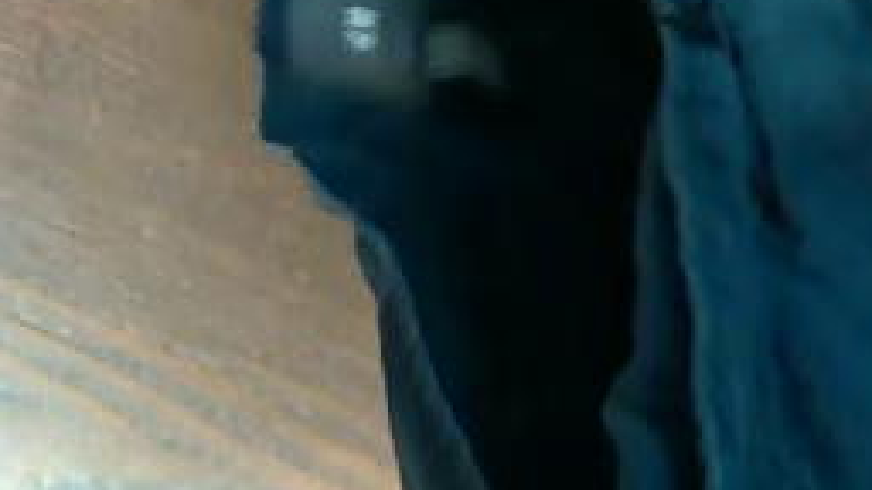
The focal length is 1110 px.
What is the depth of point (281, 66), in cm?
26.9
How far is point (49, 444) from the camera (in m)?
0.250
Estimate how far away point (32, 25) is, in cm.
24.9
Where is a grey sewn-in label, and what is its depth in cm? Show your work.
Location: (355, 32)
Endpoints: (287, 9), (422, 46)
Size in pixels = √((422 − 287)² + (46 − 9)²) = 140 px
Real size ≈ 3.4 cm
Depth = focal length × real size / size in pixels = 1110 × 3.4 / 140 = 27.0 cm
